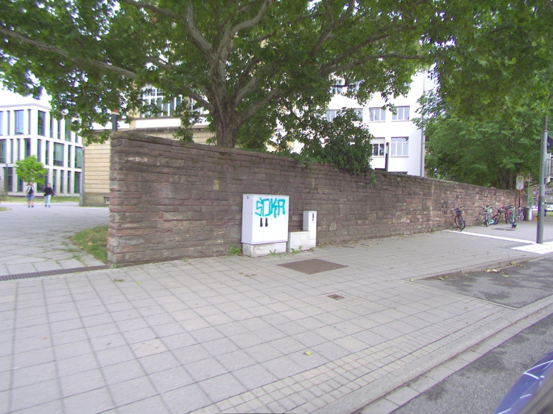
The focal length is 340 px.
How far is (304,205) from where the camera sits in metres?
9.38

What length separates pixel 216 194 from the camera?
24.1 ft

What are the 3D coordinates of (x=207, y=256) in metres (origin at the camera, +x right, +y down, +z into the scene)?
(-1.45, 1.00, 7.11)

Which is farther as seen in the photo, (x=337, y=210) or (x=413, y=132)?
(x=413, y=132)

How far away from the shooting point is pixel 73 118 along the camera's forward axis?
1411 cm

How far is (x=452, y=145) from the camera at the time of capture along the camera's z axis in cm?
3160

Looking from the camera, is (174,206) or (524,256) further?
(524,256)

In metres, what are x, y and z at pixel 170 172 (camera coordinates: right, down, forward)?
(-2.07, -0.65, 6.59)

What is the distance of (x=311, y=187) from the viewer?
9.58 meters

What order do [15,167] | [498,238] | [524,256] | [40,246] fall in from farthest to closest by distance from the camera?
[15,167], [498,238], [524,256], [40,246]

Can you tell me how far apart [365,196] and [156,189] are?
285 inches

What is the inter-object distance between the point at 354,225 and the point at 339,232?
869 mm

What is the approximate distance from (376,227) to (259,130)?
17.7ft

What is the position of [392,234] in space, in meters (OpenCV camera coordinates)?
(4.24, 0.97, 12.80)

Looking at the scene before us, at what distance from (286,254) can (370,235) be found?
15.8 ft

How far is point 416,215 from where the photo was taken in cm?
1430

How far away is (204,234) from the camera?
7.17 m

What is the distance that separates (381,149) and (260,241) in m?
35.8

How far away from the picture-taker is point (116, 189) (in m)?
5.92

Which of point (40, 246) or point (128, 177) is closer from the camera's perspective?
point (128, 177)

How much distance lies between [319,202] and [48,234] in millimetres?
7513

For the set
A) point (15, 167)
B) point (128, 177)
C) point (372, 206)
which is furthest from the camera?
point (15, 167)

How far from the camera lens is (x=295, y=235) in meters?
8.47
